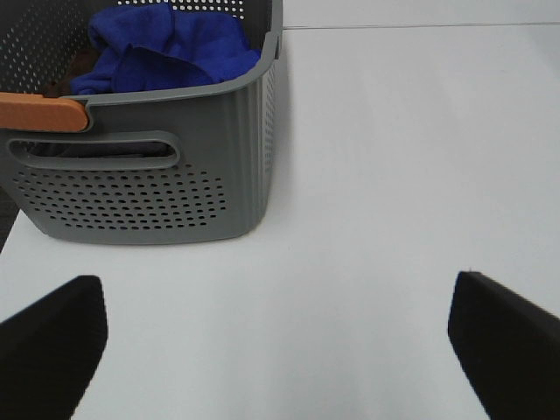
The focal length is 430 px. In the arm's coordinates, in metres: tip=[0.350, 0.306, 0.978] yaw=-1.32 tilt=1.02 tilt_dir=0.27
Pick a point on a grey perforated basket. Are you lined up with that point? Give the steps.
Grey perforated basket: at (174, 174)
Where the gripper would land, going straight down: below the picture
Error right in the picture ≈ -0.082 m
Error up in the picture ≈ 0.168 m
Picture right, in the arm's axes = (cos(yaw), sin(yaw)) = (cos(-1.32), sin(-1.32)) = (0.248, -0.969)
Picture up, in the arm's axes = (-sin(yaw), cos(yaw)) = (0.969, 0.248)
Move = error right · picture right + error up · picture up = -0.082 · (0.248, -0.969) + 0.168 · (0.969, 0.248) = (0.142, 0.121) m
New position = tip + move = (0.350, 0.306) + (0.142, 0.121) = (0.492, 0.427) m
Distance to move = √(0.142² + 0.121²) = 0.187 m
Lined up (within 0.02 m)? 0.187 ≥ 0.02, so no
